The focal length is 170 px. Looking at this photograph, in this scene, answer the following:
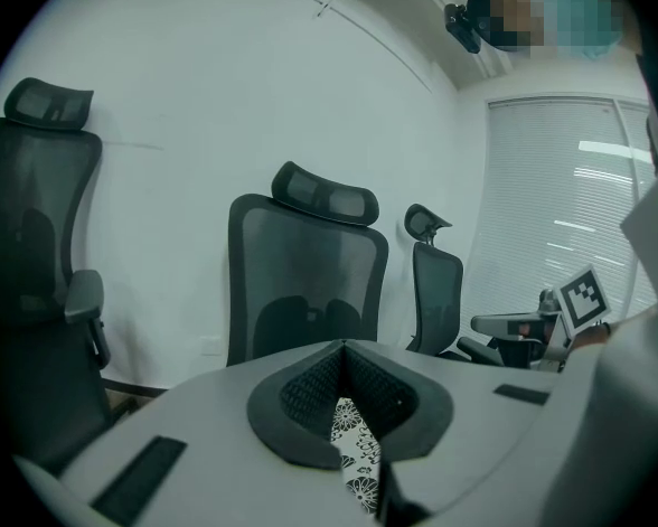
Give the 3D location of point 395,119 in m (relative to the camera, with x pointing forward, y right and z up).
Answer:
(0.682, 0.341, 0.762)

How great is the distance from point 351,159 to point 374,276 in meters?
0.51

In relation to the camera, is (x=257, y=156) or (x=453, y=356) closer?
(x=257, y=156)

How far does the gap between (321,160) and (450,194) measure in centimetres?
104.1

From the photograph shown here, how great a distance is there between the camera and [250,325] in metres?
0.37

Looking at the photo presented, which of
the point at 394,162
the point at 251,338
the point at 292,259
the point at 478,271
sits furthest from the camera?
the point at 478,271

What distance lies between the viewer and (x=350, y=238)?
53.4 centimetres

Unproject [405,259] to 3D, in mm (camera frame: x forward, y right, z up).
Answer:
(965, 464, 26)

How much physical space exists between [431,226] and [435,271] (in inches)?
10.17

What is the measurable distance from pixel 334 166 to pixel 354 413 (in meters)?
0.84

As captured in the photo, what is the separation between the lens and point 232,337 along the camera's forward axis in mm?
345

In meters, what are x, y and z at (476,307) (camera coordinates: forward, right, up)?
(0.861, 0.947, -0.293)

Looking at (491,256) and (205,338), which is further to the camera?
(491,256)

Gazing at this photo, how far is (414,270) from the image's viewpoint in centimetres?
63.5

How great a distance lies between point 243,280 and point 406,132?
41.42 inches

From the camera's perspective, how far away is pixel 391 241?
2.875 feet

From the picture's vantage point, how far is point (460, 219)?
976mm

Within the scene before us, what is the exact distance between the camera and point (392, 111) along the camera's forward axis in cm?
66.1

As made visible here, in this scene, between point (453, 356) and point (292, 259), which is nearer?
point (292, 259)

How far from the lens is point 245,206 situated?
40.8 cm

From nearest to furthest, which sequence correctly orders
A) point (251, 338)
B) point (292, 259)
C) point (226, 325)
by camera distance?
point (251, 338), point (292, 259), point (226, 325)

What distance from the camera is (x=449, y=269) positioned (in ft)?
2.59

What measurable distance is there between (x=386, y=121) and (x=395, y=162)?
0.724 ft
